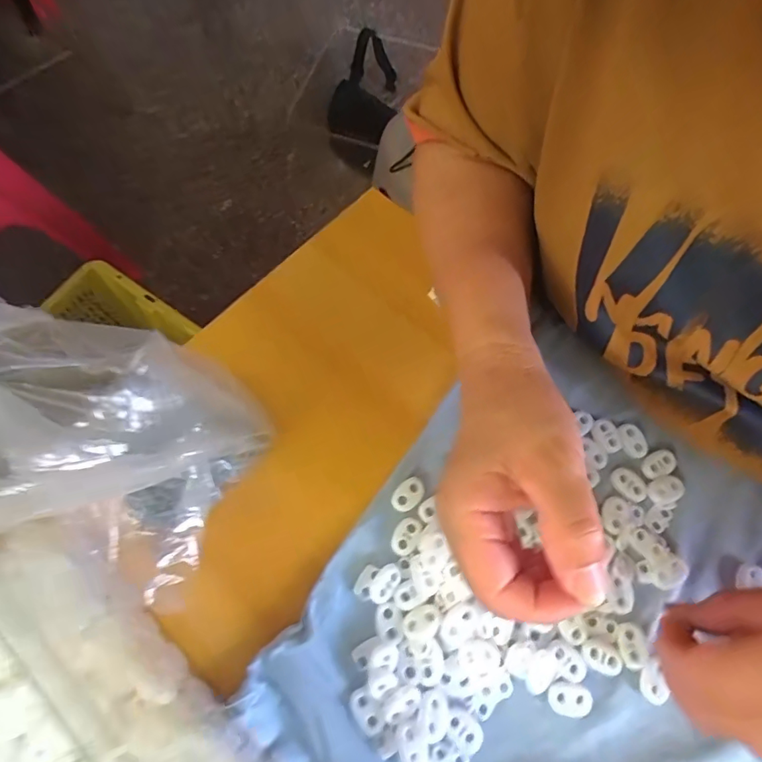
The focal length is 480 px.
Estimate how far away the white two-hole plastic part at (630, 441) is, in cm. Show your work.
Endpoints: (627, 423), (639, 458)
Physical span ≈ 2.4 cm
Span in pixels = sqrt((639 - 627)^2 + (458 - 423)^2) = 37 px
Distance = focal length * physical span / span in pixels = 480 * 2.4 / 37 = 31.1 cm
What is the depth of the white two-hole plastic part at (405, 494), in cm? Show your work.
Endpoints: (422, 481), (394, 509)
Physical span ≈ 2.4 cm
Span in pixels = sqrt((422 - 394)^2 + (509 - 481)^2) = 40 px
Distance = focal length * physical span / span in pixels = 480 * 2.4 / 40 = 28.8 cm
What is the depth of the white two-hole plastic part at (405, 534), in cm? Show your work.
Endpoints: (413, 517), (399, 555)
Physical span ≈ 2.4 cm
Span in pixels = sqrt((413 - 399)^2 + (555 - 517)^2) = 40 px
Distance = focal length * physical span / span in pixels = 480 * 2.4 / 40 = 28.8 cm
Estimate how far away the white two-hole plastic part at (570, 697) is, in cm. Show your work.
Endpoints: (547, 699), (593, 699)
Physical span ≈ 2.4 cm
Span in pixels = 593 - 547 = 46 px
Distance = focal length * physical span / span in pixels = 480 * 2.4 / 46 = 25.0 cm
